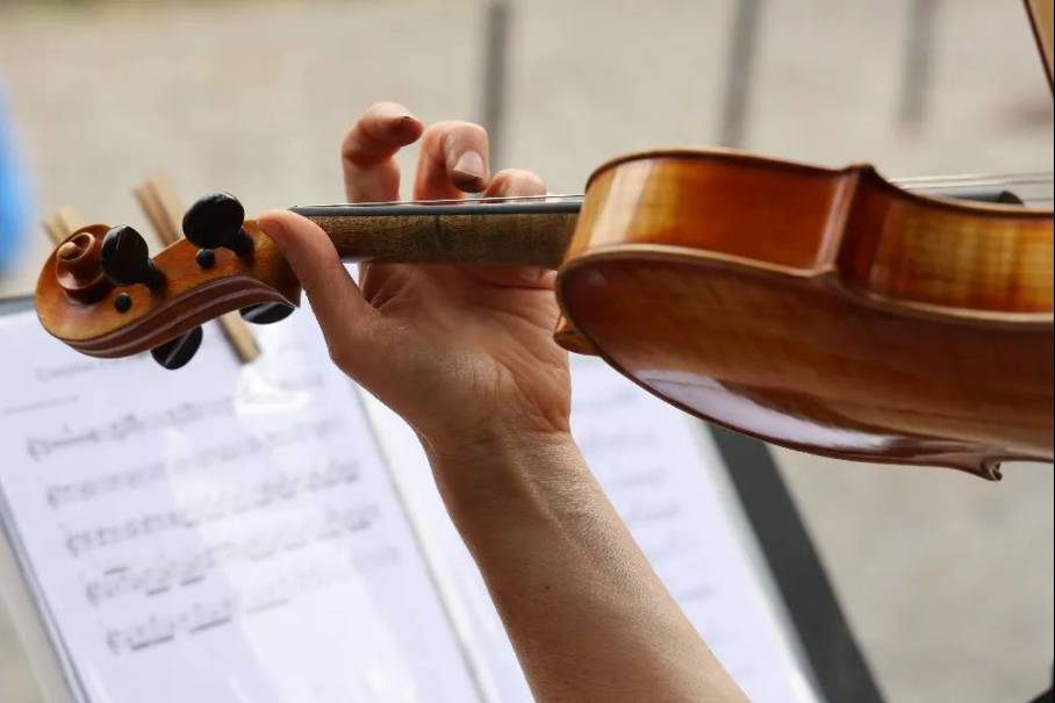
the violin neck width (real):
2.3 cm
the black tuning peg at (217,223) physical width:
2.3 cm
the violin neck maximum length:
11.1 cm
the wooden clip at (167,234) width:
1.1 cm
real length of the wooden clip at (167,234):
9.6 cm
